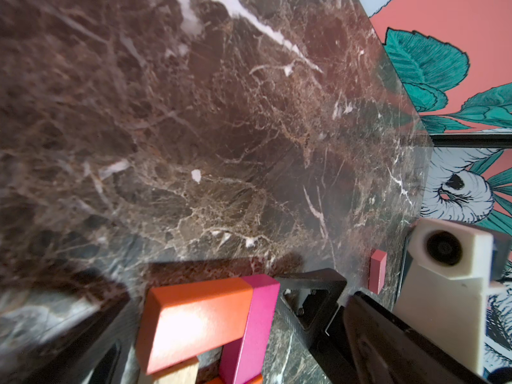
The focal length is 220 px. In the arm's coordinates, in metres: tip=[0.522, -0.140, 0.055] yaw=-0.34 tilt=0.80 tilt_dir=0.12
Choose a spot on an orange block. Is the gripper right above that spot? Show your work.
Orange block: at (197, 323)
Where the gripper would land: (204, 282)
Gap right in the picture ≈ -0.008 m
Gap up in the picture ≈ -0.013 m
Picture right, in the arm's axes = (cos(yaw), sin(yaw)) = (cos(-0.34), sin(-0.34)) = (0.943, -0.333)
Picture up, in the arm's axes = (-sin(yaw), cos(yaw)) = (0.333, 0.943)
Move = gap right * picture right + gap up * picture up = -0.008 * (0.943, -0.333) + (-0.013) * (0.333, 0.943) = (-0.012, -0.010) m
New position = tip + move = (0.522, -0.140) + (-0.012, -0.010) = (0.510, -0.150) m
Length of the move = sqrt((-0.012)^2 + (-0.010)^2) = 0.016 m
Lined up (within 0.02 m)? 0.016 < 0.02, so yes
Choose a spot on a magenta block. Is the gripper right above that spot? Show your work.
Magenta block: at (251, 329)
Where the gripper would land: (204, 282)
Gap right in the picture ≈ 0.030 m
Gap up in the picture ≈ -0.040 m
Picture right, in the arm's axes = (cos(yaw), sin(yaw)) = (cos(-0.34), sin(-0.34)) = (0.943, -0.333)
Picture up, in the arm's axes = (-sin(yaw), cos(yaw)) = (0.333, 0.943)
Move = gap right * picture right + gap up * picture up = 0.030 * (0.943, -0.333) + (-0.040) * (0.333, 0.943) = (0.015, -0.048) m
New position = tip + move = (0.522, -0.140) + (0.015, -0.048) = (0.537, -0.188) m
Length of the move = sqrt(0.015^2 + (-0.048)^2) = 0.050 m
Lined up (within 0.02 m)? 0.050 >= 0.02, so no
